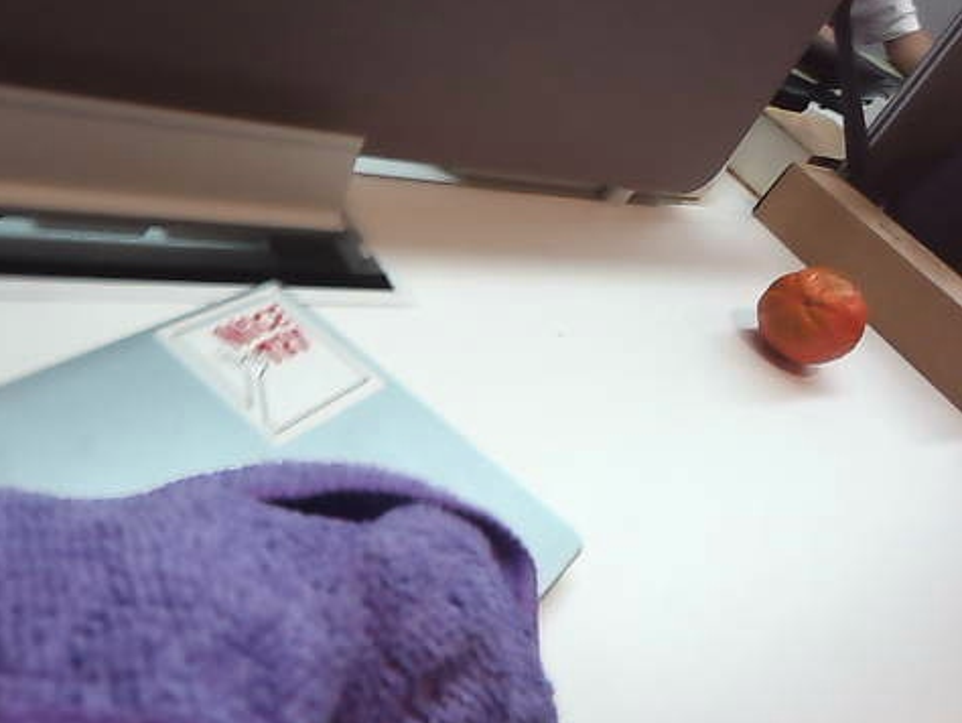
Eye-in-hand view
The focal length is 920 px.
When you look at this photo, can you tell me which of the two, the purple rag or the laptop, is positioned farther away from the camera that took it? the laptop
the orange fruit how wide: 83 millimeters
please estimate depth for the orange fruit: 707 millimeters
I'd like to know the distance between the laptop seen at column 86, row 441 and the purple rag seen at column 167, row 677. 317 millimeters
